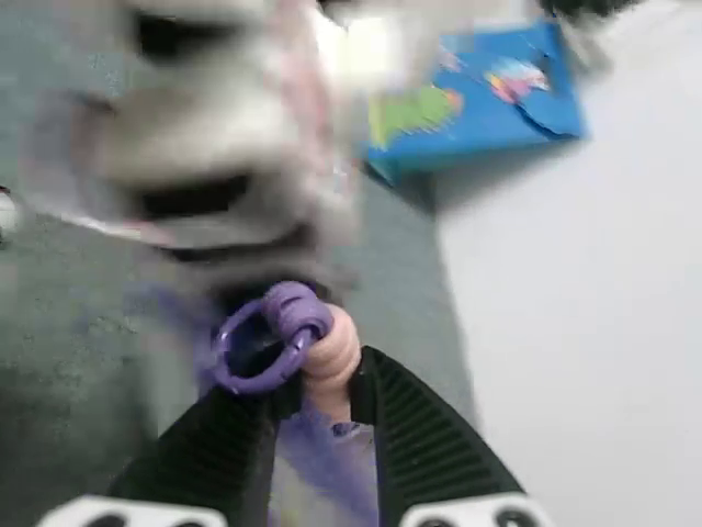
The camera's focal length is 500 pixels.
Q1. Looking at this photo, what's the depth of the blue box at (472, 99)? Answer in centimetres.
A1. 51.5cm

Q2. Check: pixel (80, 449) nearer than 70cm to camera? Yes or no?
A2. yes

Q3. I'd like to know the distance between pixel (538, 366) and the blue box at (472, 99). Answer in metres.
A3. 0.277m

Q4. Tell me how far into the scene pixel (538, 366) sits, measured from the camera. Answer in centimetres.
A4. 49.3cm

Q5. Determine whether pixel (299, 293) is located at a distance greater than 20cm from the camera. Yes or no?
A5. no

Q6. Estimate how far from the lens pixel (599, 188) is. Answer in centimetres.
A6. 47.3cm

